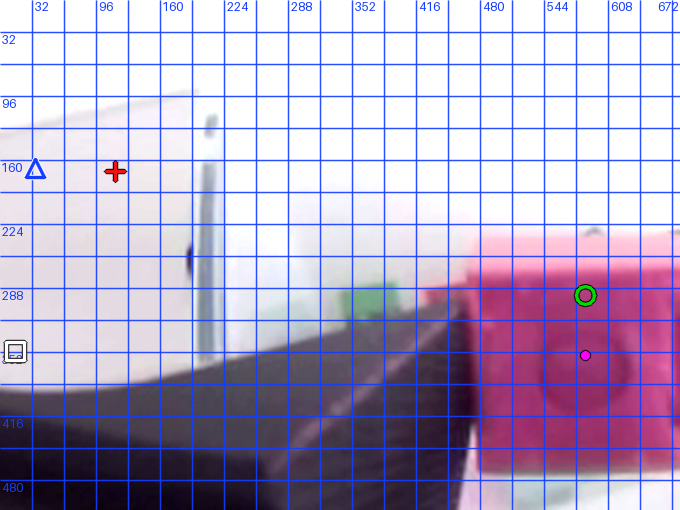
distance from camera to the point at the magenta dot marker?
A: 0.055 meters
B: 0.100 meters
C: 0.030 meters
B
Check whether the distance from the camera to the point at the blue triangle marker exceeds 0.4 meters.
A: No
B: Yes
B
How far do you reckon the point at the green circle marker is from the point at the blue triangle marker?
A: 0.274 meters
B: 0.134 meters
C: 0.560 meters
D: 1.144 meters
C
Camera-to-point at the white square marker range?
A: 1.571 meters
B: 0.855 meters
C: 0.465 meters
C
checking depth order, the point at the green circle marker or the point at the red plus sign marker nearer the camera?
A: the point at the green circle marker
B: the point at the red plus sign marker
A
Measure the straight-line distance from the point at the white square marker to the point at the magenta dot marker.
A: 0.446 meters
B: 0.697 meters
A
